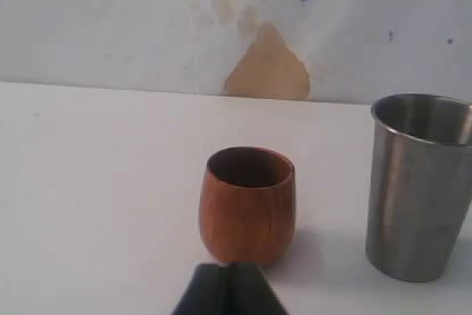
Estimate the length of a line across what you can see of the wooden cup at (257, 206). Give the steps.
Real span: about 6.9 cm
Endpoints: (199, 206), (295, 206)
Span in pixels = 295 - 199 = 96 px
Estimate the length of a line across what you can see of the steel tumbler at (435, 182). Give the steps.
Real span: about 13.4 cm
Endpoints: (431, 281), (439, 96)
Span in pixels = sqrt((439 - 431)^2 + (281 - 96)^2) = 185 px
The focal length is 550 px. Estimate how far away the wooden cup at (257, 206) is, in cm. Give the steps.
Distance = focal length * real span / span in pixels = 550 * 6.9 / 96 = 39.5 cm
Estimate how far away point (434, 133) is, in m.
0.405
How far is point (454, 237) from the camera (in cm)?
38.6
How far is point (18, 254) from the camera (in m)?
0.418
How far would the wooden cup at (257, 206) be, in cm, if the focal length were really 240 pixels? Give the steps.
Distance = focal length * real span / span in pixels = 240 * 6.9 / 96 = 17.2 cm
